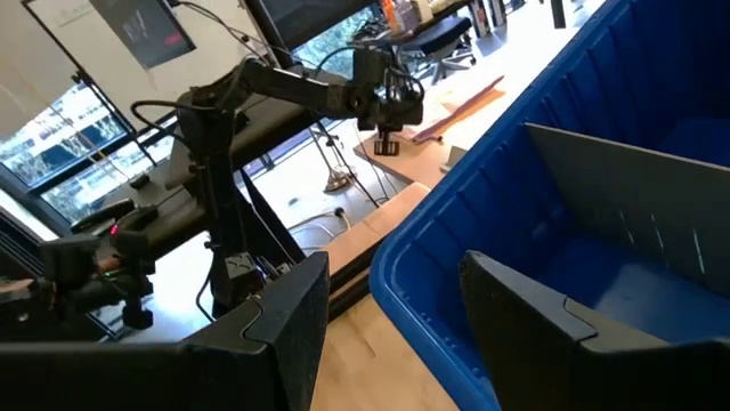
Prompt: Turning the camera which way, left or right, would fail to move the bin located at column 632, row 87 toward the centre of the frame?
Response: left

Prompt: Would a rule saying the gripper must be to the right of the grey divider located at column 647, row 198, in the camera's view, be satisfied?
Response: no

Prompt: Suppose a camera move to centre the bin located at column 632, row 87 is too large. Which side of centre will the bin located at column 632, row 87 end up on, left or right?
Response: left

